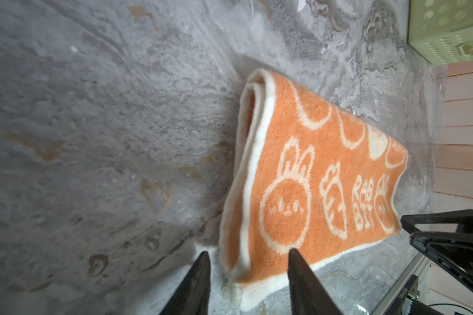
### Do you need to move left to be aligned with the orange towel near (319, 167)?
No

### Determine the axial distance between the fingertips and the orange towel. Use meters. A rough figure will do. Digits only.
0.06

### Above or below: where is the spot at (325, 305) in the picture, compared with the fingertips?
Below

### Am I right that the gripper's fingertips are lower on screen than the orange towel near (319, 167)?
Yes

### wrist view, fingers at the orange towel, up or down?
up

